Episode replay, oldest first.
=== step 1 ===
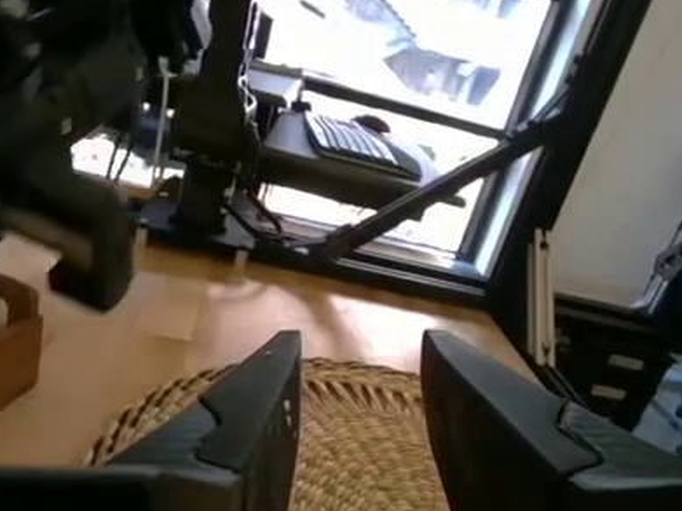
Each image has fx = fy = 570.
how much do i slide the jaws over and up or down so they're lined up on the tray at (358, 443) Right by 2.7 cm; down by 18.3 cm
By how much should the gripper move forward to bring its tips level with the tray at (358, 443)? 20.6 cm
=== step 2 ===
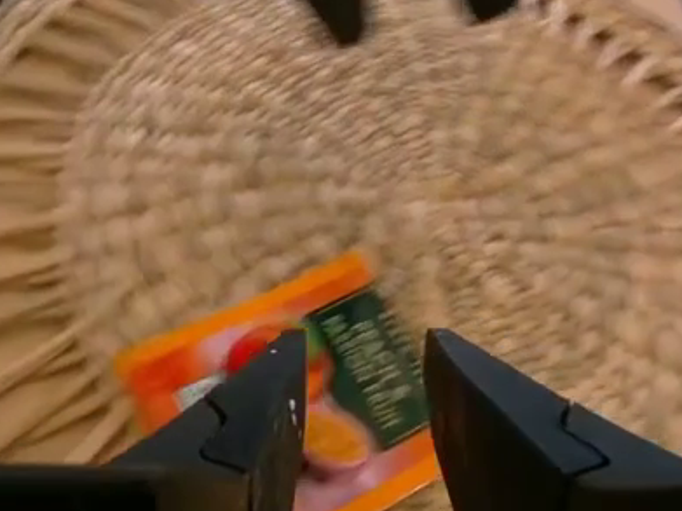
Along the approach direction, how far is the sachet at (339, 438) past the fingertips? 2.5 cm
